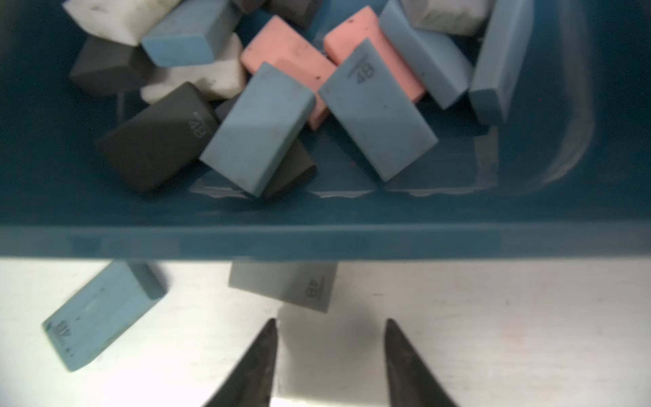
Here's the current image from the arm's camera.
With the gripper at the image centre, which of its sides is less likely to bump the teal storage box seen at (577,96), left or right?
left
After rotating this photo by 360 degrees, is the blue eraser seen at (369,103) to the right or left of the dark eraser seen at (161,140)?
right
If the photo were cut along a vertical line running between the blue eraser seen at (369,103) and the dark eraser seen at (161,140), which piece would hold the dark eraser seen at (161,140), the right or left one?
left
